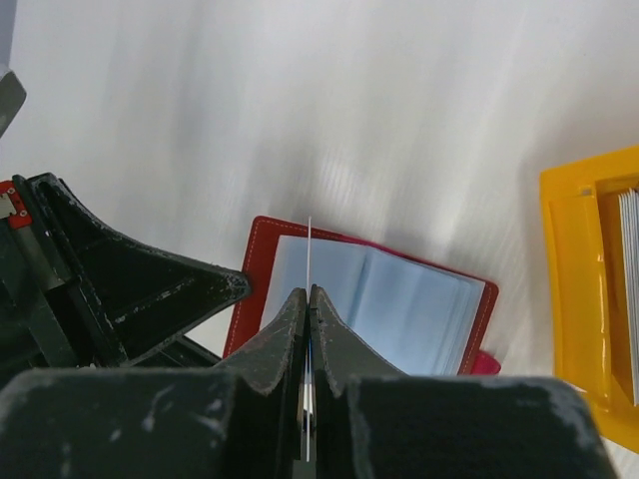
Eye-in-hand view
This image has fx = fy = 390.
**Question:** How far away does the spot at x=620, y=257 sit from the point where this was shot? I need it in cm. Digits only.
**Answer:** 16.0

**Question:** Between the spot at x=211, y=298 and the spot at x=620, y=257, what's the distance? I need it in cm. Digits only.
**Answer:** 20.0

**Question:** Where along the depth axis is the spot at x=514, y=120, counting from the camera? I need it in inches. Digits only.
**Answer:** 8.6

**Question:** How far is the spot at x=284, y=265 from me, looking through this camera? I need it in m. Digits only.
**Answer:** 0.284

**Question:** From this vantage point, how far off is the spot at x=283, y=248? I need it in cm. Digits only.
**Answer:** 28.4

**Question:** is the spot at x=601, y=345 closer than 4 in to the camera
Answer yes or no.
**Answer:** no

